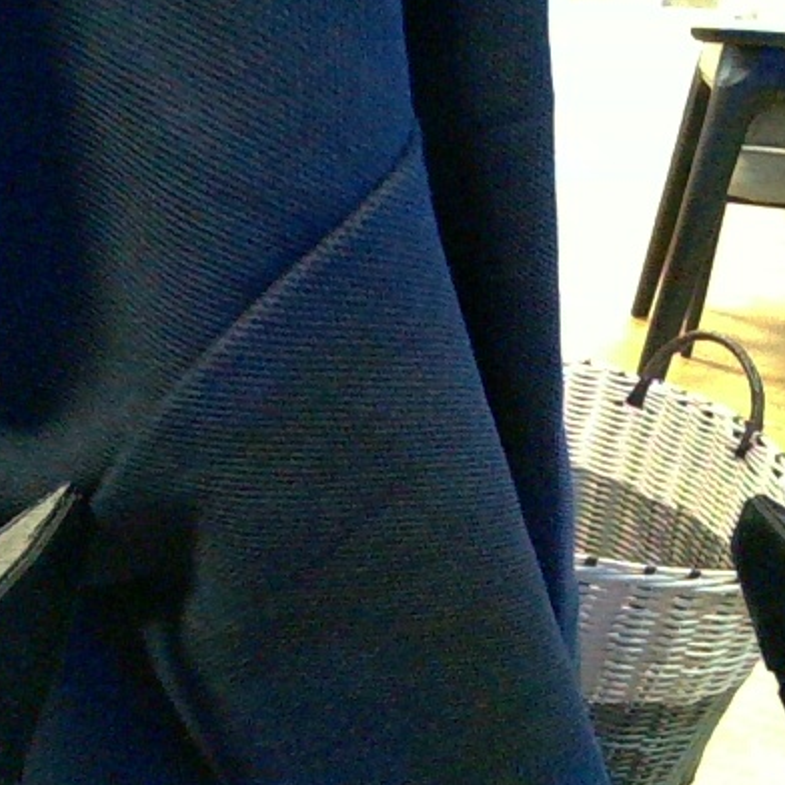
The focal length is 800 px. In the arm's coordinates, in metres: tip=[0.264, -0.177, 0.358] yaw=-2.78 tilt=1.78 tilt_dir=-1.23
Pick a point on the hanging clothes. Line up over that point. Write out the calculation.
Hanging clothes: pixel (189, 277)
Spot straight below the gripper: (406, 512)
Error right in the image ≈ -0.022 m
Error up in the image ≈ -0.012 m (measured in the arm's xy plane; from this camera angle, the point appears above the landing spot)
Image right, in the arm's axes = (cos(yaw), sin(yaw)) = (cos(-2.78), sin(-2.78)) = (-0.935, -0.354)
Image up, in the arm's axes = (-sin(yaw), cos(yaw)) = (0.354, -0.935)
Move = error right · image right + error up · image up = -0.022 · (-0.935, -0.354) + (-0.012) · (0.354, -0.935) = (0.016, 0.019) m
Goal = tip + move = (0.264, -0.177) + (0.016, 0.019) = (0.280, -0.158) m
Length of the move = √(0.016² + 0.019²) = 0.025 m
Lined up already (within 0.02 m)? 0.025 ≥ 0.02, so no
